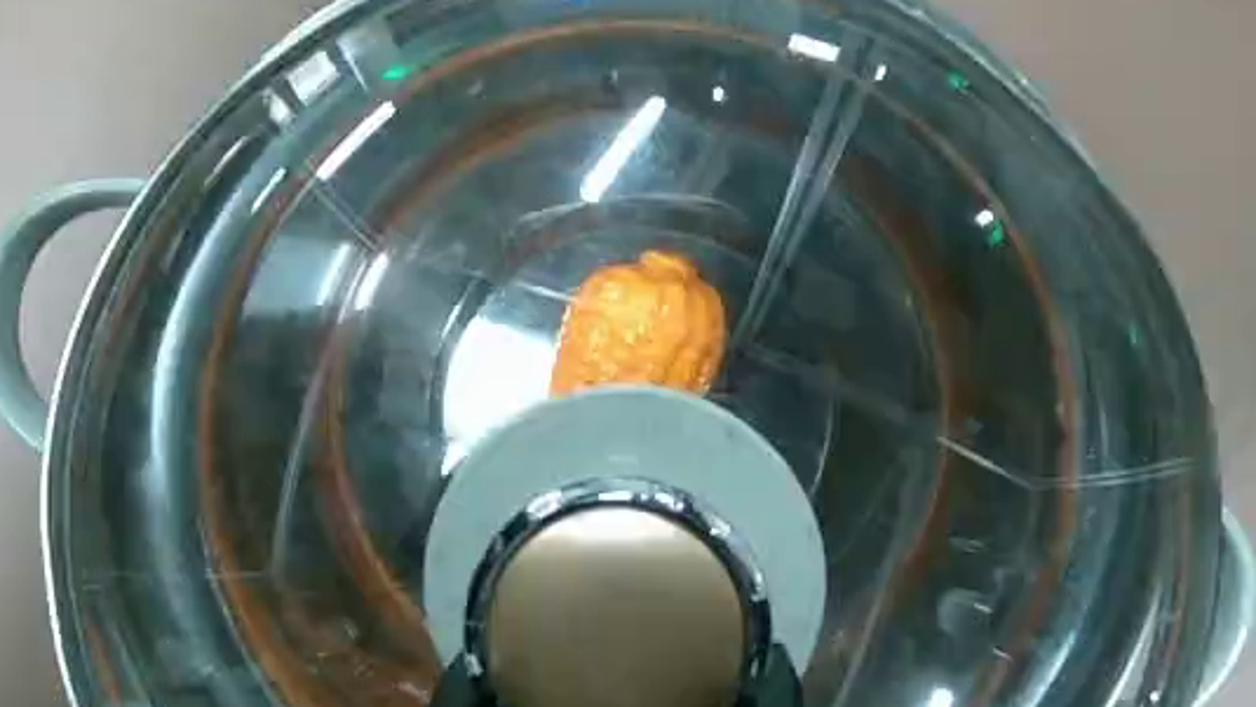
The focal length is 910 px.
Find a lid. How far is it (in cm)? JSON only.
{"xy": [609, 151], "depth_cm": 22.3}
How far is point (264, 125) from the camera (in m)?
0.183
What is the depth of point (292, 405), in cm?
21.7
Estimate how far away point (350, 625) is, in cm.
22.3
